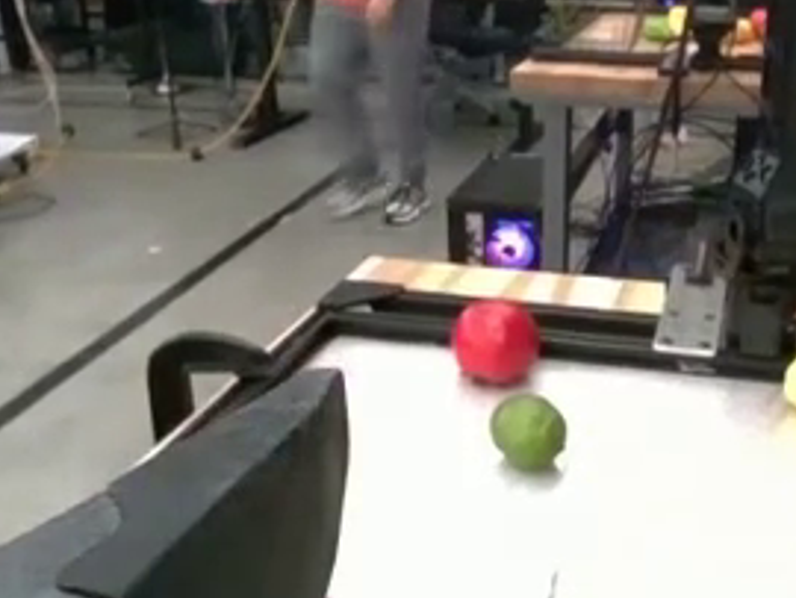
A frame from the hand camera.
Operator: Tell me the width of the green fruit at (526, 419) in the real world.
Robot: 4.9cm
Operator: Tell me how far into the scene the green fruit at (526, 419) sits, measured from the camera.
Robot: 63.7cm
